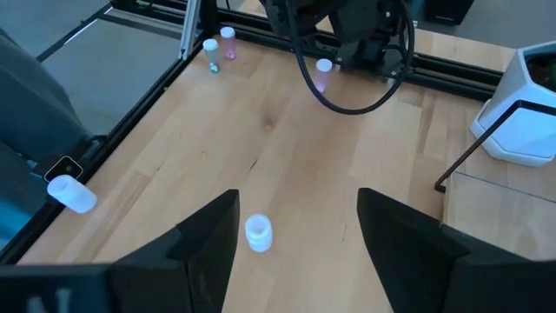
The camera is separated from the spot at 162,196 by 428 millimetres.
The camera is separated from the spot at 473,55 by 599 millimetres.
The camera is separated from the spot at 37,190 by 427 millimetres.
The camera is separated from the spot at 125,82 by 1800 millimetres.
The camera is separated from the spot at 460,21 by 2103 millimetres.
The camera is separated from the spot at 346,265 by 369 millimetres.
